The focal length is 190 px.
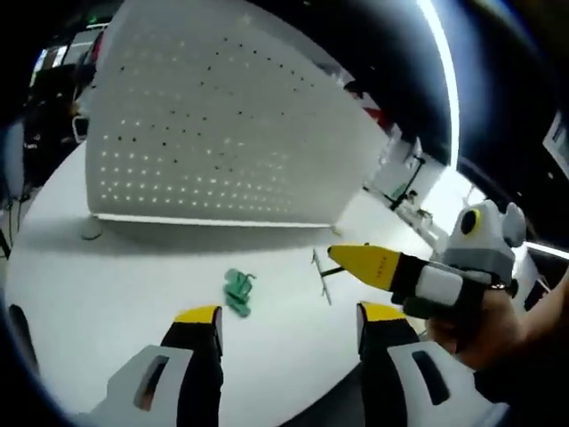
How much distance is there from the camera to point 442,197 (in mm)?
3734

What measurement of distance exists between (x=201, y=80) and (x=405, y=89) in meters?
3.857

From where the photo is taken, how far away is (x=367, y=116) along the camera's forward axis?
405mm

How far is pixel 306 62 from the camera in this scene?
0.814 feet

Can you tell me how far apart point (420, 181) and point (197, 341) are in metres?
5.649

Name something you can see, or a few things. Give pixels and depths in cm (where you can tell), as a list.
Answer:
- thin hook assembly [320,276]
- white desk [107,285]
- white perforated mounting plate [213,133]: 26.4 cm

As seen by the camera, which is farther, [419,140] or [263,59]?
[419,140]

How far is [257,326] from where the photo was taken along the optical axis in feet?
0.795

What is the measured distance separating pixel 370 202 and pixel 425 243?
0.726 meters

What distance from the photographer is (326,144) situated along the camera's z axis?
1.327ft

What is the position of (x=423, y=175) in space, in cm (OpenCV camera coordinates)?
(376.4, -115.8, 415.3)

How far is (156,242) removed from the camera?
0.872 ft

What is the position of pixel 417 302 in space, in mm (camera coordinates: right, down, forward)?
(88, 58, 96)

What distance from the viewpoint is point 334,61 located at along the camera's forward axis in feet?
8.325

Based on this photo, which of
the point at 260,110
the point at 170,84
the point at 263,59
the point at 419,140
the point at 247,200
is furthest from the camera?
the point at 419,140

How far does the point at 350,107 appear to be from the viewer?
36.2 cm

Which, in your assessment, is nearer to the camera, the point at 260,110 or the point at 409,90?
the point at 260,110

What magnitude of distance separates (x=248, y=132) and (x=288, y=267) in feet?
0.897
